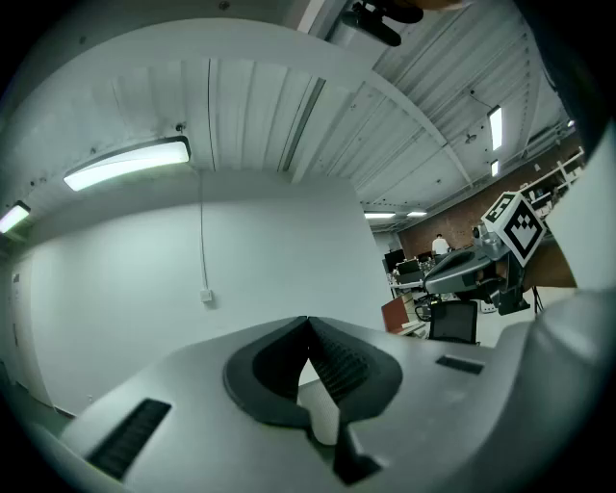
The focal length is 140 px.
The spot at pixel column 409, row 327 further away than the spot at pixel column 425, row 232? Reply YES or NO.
NO.
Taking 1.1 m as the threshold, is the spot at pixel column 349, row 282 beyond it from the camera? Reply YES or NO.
YES.
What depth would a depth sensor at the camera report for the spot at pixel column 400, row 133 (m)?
1.34 m.
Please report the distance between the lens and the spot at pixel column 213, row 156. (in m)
1.11 m.
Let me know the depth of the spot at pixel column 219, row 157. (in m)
1.17 m.
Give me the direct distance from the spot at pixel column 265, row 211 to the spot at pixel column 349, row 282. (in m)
1.14 m.
